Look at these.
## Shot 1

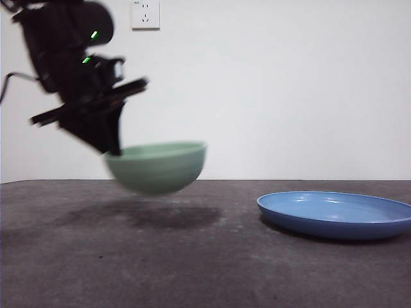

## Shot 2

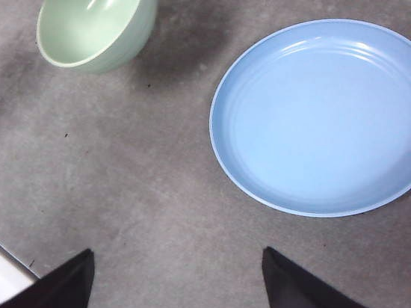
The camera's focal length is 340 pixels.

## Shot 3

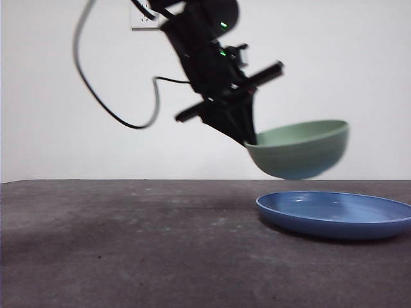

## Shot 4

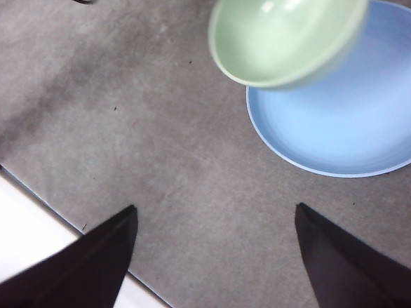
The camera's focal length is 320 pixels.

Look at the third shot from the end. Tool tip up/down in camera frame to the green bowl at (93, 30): up
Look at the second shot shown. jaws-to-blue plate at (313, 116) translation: 13 cm to the right, 1 cm up and 22 cm forward
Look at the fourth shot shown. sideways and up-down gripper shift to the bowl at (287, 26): 7 cm to the right and 6 cm up
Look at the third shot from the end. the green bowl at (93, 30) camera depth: 40 cm
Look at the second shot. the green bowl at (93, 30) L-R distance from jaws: 10 cm to the left
